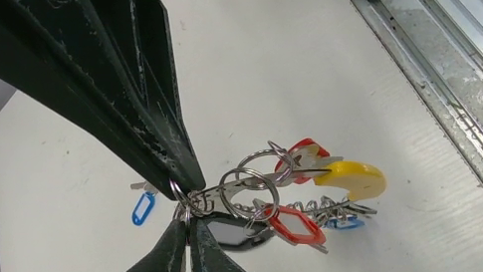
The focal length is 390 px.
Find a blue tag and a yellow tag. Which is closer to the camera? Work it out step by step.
Blue tag: at (144, 206), depth ~ 49.8 cm
Yellow tag: at (360, 177), depth ~ 17.1 cm
Comparison: 17.1 < 49.8
Closer to the camera: yellow tag
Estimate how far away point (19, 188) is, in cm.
70.8
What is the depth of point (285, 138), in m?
0.389
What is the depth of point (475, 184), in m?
0.287
